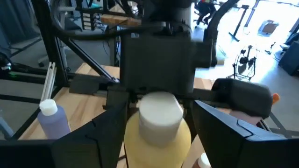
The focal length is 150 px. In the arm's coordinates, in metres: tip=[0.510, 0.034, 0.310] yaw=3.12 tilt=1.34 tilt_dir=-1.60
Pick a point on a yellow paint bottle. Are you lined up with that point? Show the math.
Yellow paint bottle: at (159, 133)
Where the gripper would land if lowered straight down: (163, 108)
Offset right in the picture ≈ -0.005 m
Offset up in the picture ≈ -0.021 m
Picture right, in the arm's axes = (cos(yaw), sin(yaw)) = (cos(3.12), sin(3.12)) = (-1.000, 0.022)
Picture up, in the arm's axes = (-sin(yaw), cos(yaw)) = (-0.022, -1.000)
Move = offset right · picture right + offset up · picture up = -0.005 · (-1.000, 0.022) + (-0.021) · (-0.022, -1.000) = (0.005, 0.021) m
New position = tip + move = (0.510, 0.034) + (0.005, 0.021) = (0.515, 0.055) m
Distance to move = √(0.005² + 0.021²) = 0.022 m
Lined up (within 0.02 m)? 0.022 ≥ 0.02, so no
